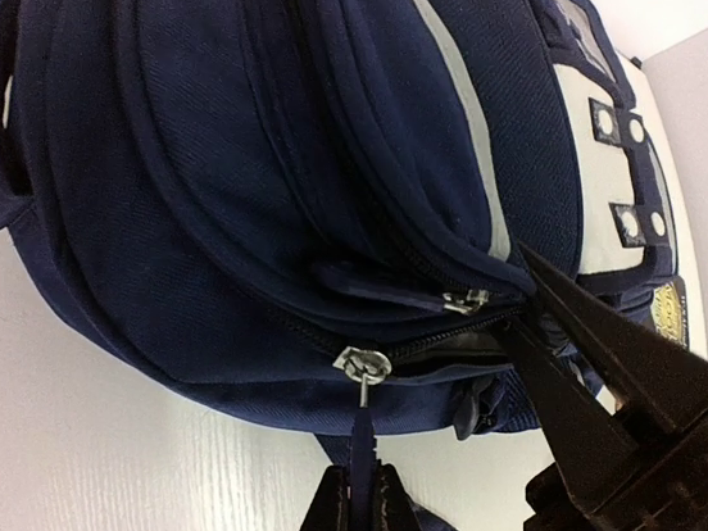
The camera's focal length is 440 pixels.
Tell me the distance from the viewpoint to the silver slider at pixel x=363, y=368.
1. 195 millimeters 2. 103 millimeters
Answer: 2. 103 millimeters
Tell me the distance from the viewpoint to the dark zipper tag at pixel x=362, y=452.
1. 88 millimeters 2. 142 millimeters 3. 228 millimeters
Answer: 1. 88 millimeters
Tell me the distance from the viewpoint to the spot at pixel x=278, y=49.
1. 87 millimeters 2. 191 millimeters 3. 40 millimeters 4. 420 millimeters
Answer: 1. 87 millimeters
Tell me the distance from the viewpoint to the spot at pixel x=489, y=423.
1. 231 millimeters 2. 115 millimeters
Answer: 1. 231 millimeters
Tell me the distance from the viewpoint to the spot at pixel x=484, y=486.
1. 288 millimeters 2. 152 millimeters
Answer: 1. 288 millimeters
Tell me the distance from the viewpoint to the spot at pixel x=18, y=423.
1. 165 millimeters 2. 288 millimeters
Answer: 1. 165 millimeters
